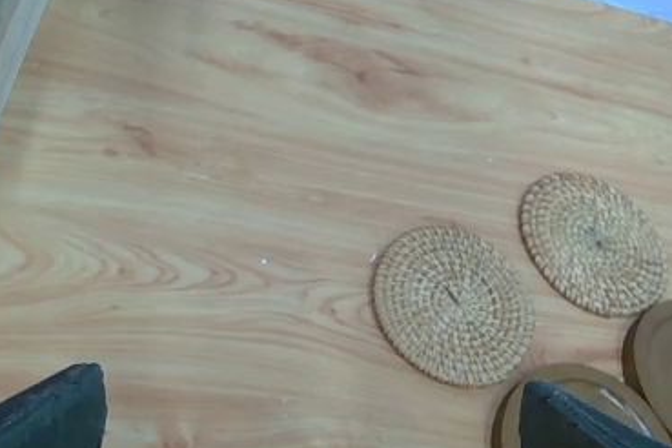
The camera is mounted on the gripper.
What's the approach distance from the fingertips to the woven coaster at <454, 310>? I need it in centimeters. 17.4 centimeters.
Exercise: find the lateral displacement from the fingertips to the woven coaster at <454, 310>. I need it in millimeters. Right 76 millimeters.
